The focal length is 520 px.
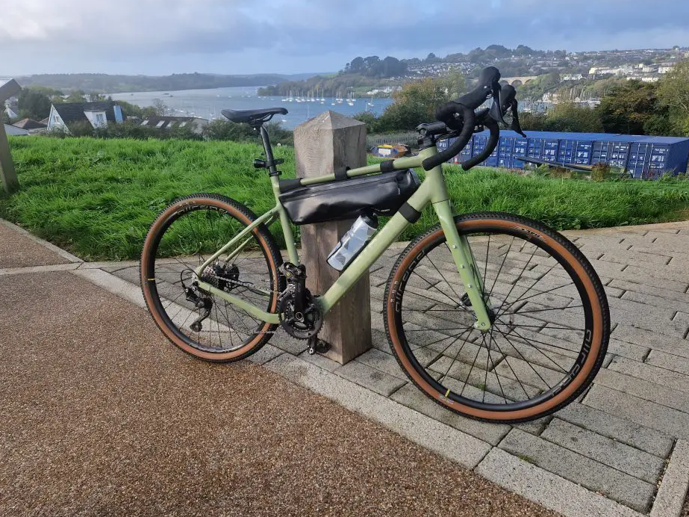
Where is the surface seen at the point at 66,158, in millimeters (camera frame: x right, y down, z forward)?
(-5036, -1808, 9478)

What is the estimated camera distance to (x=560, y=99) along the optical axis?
54084mm

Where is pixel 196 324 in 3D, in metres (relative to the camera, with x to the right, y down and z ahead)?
(-0.87, 0.39, 3.07)

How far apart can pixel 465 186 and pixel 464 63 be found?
22240 mm

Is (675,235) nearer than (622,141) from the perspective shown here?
Yes

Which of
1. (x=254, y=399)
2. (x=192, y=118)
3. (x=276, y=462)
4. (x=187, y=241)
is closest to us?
(x=276, y=462)

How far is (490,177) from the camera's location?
25.6ft

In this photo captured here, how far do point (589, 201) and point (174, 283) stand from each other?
4.72 metres

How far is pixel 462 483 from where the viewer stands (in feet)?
6.57

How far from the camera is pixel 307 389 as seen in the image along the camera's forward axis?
8.77 feet

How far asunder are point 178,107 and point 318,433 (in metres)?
27.4

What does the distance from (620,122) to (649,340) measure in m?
53.9

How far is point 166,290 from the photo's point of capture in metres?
4.08

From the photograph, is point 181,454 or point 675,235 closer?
point 181,454

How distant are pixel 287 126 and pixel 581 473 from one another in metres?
2.17

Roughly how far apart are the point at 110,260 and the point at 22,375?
7.02ft

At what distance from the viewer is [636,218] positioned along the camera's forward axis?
5.81 meters

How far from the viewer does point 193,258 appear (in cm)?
475

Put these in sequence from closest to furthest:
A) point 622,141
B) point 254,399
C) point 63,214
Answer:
point 254,399
point 63,214
point 622,141

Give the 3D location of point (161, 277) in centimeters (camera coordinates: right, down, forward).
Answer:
(-153, 16, 437)

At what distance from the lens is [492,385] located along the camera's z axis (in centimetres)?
267

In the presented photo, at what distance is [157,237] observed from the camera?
307 centimetres
